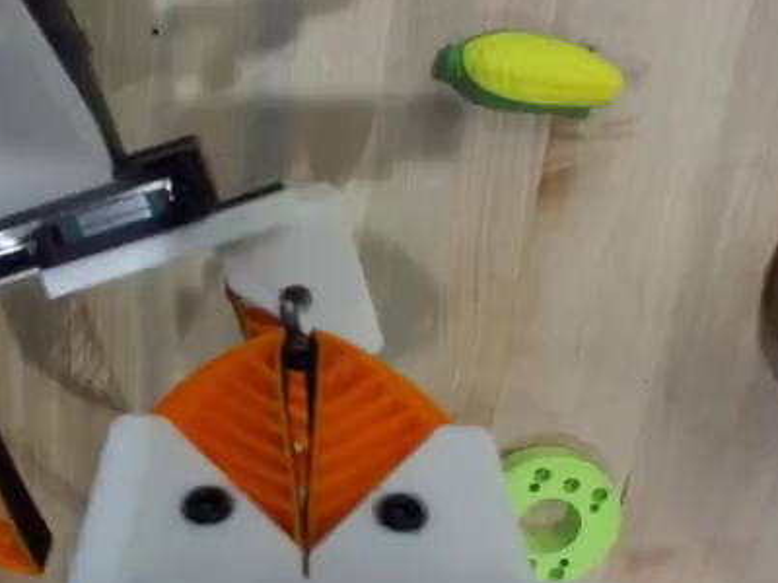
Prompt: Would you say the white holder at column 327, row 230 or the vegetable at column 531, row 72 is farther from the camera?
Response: vegetable

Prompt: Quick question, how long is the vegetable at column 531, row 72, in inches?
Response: 3.5

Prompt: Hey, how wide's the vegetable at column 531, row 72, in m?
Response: 0.035

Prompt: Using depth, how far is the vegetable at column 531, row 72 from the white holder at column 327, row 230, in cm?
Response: 19.1

